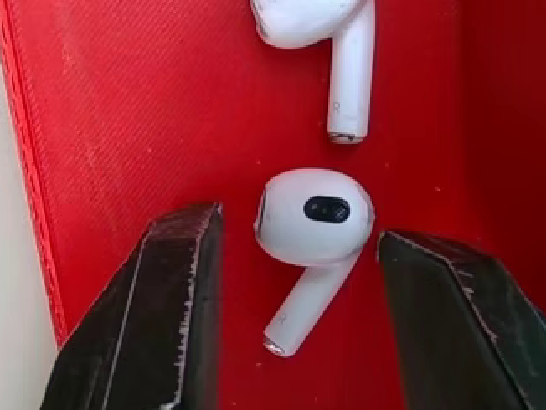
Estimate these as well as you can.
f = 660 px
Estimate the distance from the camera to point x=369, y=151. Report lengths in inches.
That's 4.3 inches.
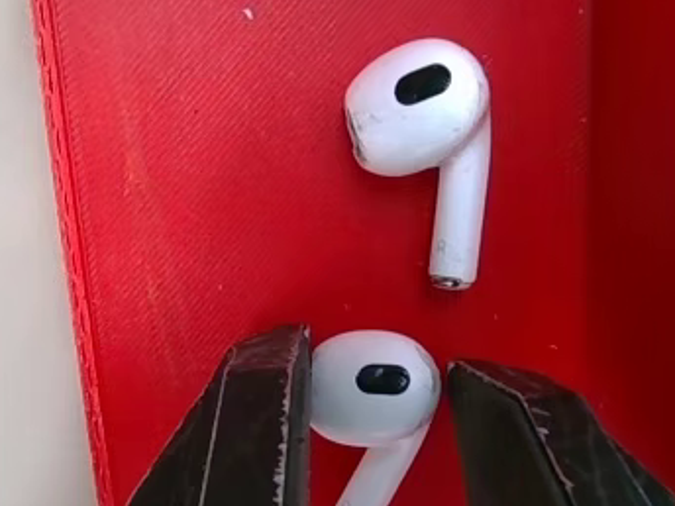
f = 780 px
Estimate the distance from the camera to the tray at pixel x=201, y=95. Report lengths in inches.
That's 3.9 inches.
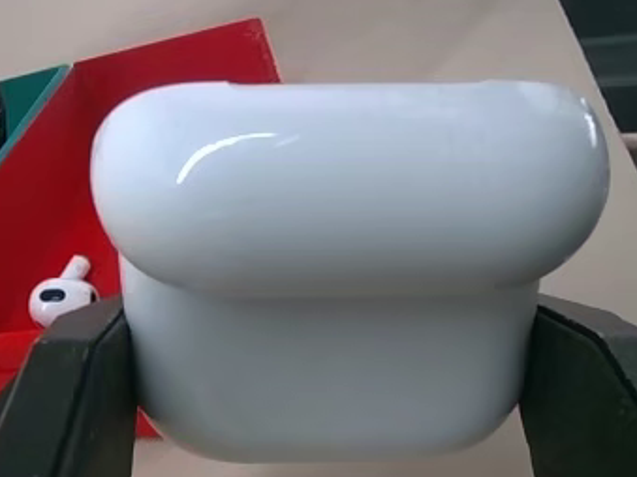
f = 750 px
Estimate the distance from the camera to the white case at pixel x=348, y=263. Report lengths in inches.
That's 2.9 inches.
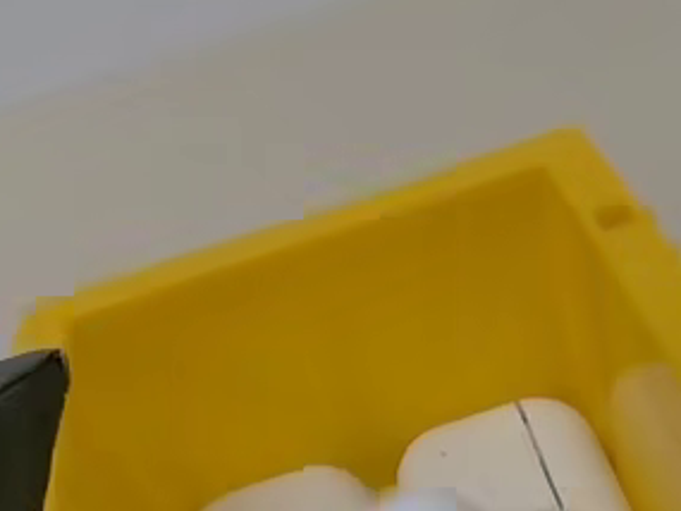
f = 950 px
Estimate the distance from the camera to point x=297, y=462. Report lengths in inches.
That's 7.7 inches.
